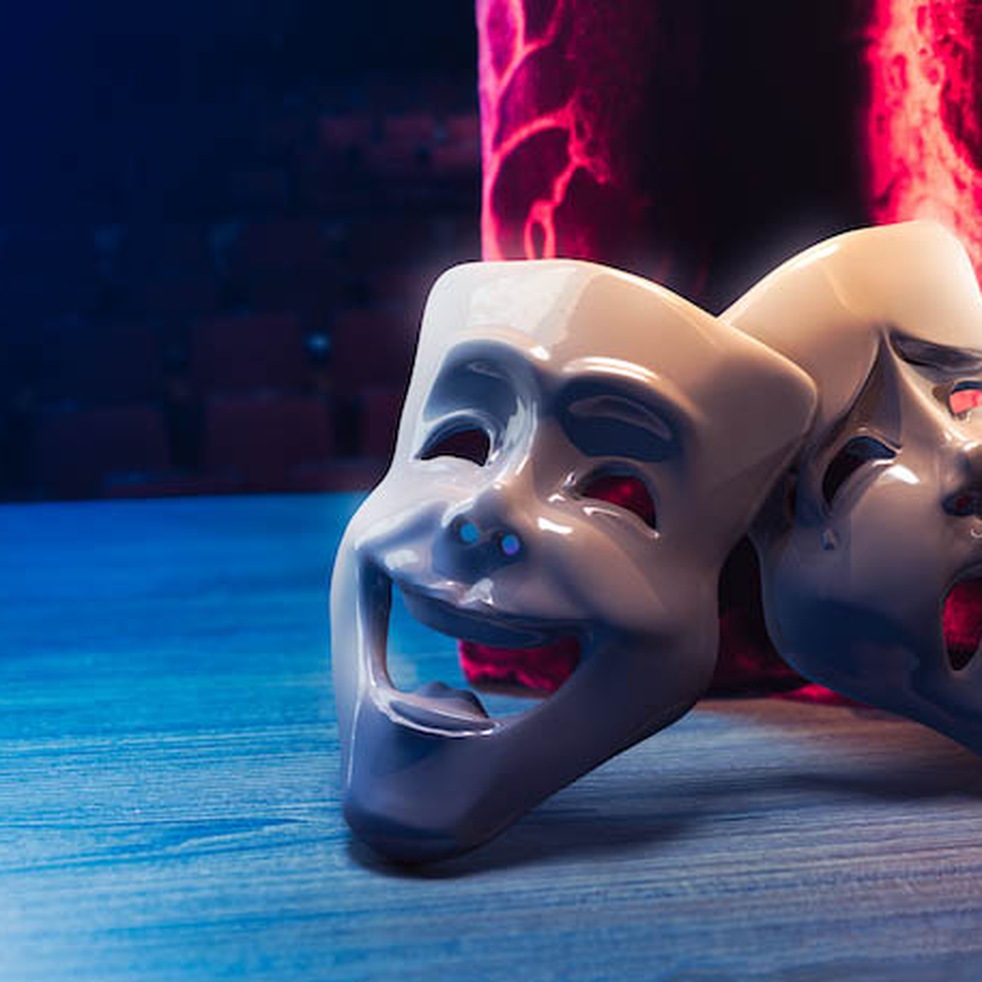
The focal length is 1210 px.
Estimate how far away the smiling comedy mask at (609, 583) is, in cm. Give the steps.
Opposite edges: (643, 278), (428, 862)
Physical span ≈ 37.2 cm
Span in pixels = √((643 − 428)² + (862 − 278)²) = 622 px
Distance = focal length × physical span ÷ span in pixels = 1210 × 37.2 ÷ 622 = 72.4 cm
